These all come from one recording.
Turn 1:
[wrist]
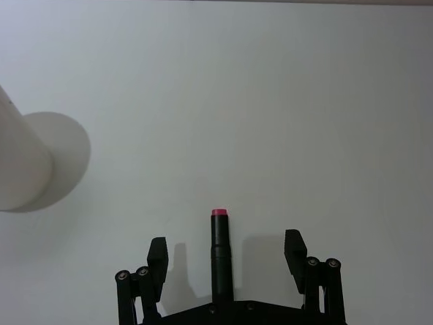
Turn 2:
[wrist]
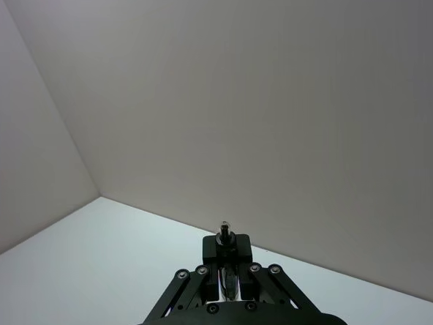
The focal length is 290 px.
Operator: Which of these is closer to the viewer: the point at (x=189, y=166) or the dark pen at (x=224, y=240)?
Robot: dark pen at (x=224, y=240)
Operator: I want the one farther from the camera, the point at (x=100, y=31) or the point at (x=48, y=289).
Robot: point at (x=48, y=289)
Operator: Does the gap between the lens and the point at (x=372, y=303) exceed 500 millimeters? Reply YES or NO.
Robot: NO
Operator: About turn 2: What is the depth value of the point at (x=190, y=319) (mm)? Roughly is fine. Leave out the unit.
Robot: 107
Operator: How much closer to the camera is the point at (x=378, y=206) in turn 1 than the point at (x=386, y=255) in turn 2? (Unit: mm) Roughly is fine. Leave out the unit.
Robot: 71
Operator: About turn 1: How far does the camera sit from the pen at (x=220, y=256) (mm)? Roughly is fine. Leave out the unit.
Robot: 220
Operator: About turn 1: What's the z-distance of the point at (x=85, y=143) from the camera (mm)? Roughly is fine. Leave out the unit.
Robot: 265
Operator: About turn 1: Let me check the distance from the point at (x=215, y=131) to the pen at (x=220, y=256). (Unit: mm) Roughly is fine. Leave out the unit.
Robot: 119
